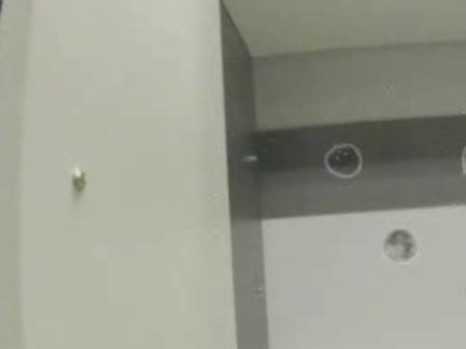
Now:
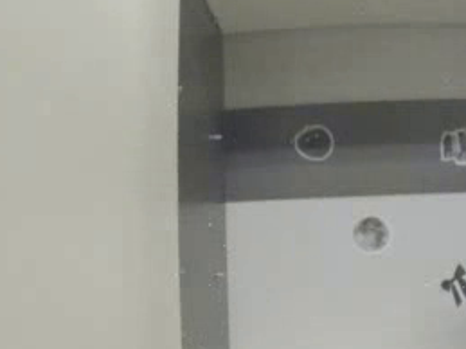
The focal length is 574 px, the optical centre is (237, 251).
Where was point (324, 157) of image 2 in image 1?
[353, 174]
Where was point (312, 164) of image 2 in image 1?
[342, 181]
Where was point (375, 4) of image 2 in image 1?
[395, 27]
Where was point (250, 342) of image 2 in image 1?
out of view
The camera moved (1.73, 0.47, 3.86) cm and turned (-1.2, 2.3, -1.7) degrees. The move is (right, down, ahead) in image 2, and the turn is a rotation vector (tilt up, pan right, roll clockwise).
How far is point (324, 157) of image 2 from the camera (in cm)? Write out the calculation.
Match in image 1: (353, 174)
Lens distortion: too large to triangulate
Depth by eye ≈ 61.9 cm
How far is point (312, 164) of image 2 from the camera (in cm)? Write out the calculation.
Match in image 1: (342, 181)
Lens distortion: too large to triangulate
Depth by eye ≈ 62.1 cm
